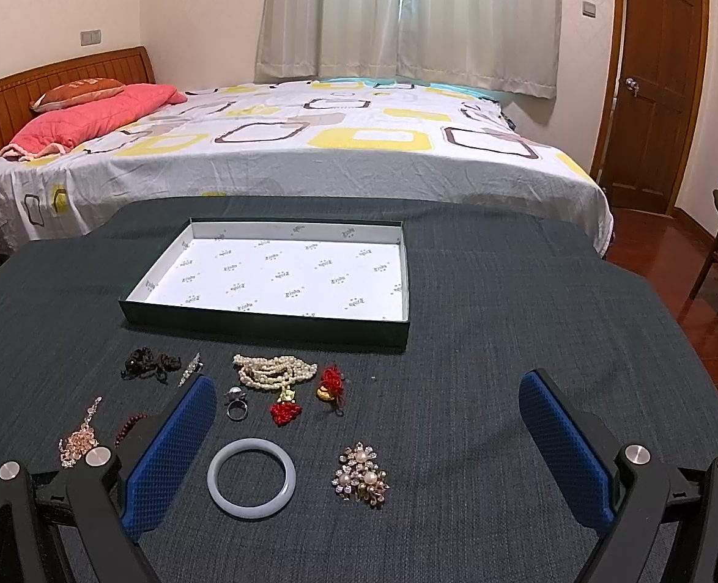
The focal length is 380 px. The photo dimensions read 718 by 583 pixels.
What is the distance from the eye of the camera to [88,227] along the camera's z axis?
32.41 inches

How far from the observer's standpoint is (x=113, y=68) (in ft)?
5.05

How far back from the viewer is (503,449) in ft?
0.90

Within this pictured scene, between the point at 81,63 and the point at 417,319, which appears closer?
the point at 417,319

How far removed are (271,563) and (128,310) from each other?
313 mm

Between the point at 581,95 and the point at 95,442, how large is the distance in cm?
244.5

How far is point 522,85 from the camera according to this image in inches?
65.49

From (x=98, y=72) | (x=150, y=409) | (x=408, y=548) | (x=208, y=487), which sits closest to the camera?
(x=408, y=548)

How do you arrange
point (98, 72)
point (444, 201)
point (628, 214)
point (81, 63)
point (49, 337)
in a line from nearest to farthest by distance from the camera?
point (49, 337), point (444, 201), point (81, 63), point (98, 72), point (628, 214)

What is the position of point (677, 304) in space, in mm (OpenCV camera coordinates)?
(1450, 81, 1250)

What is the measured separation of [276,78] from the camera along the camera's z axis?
1.84 meters

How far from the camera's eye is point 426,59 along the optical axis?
1.66m

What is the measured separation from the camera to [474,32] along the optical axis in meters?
1.52

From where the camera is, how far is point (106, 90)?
1183 millimetres

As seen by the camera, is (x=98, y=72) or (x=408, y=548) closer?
(x=408, y=548)

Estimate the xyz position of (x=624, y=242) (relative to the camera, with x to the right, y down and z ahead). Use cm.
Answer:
(146.1, -25.3, 167.4)

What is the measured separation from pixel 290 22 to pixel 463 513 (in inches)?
85.74

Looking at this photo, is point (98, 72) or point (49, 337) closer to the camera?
point (49, 337)

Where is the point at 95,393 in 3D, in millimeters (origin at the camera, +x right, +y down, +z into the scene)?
(-269, 108, 303)

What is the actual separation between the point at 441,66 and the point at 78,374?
6.529 ft

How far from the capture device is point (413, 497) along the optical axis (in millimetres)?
245

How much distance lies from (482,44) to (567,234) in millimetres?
1520

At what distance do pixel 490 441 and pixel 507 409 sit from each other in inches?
1.56
